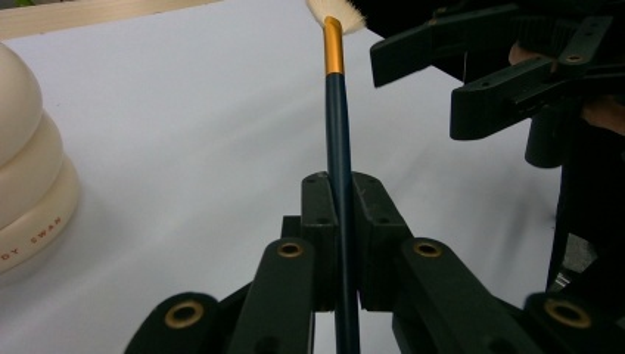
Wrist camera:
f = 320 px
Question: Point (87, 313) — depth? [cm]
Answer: Somewhere near 17.0 centimeters.

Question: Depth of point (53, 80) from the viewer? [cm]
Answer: The camera is 27.5 centimeters from point (53, 80).

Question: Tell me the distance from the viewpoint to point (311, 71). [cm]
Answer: Maybe 39.6 centimeters.

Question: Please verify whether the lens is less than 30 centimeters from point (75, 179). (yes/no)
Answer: yes

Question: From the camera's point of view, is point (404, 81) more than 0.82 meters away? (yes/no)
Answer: no

